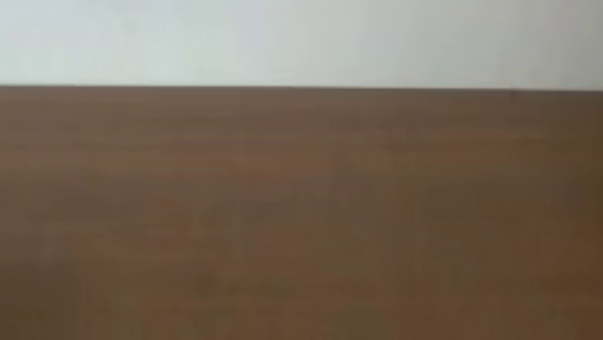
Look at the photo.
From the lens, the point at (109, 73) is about 62.2cm away.
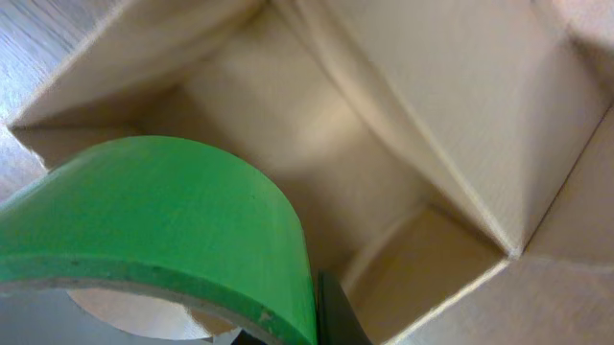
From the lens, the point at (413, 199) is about 23.9cm away.
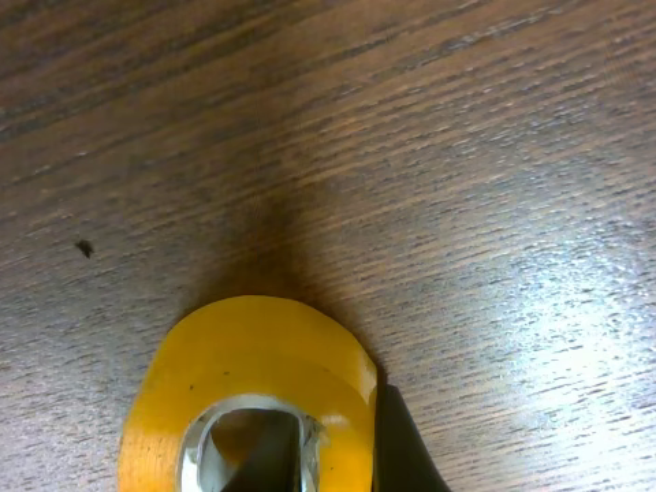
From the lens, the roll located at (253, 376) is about 7.8cm away.
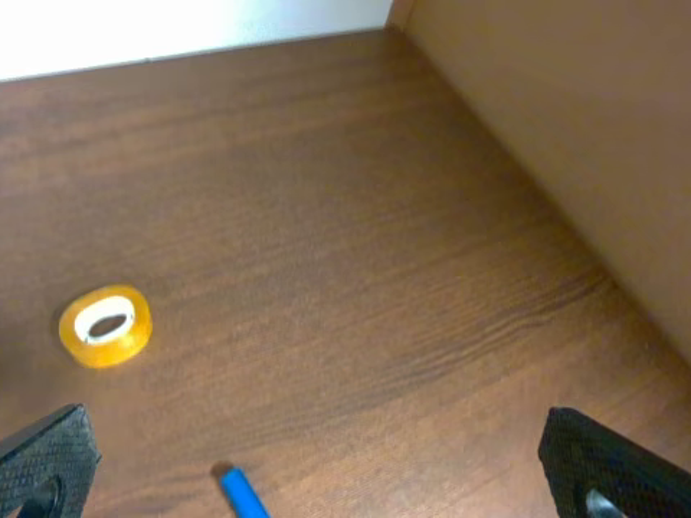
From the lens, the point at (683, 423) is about 38.8cm away.
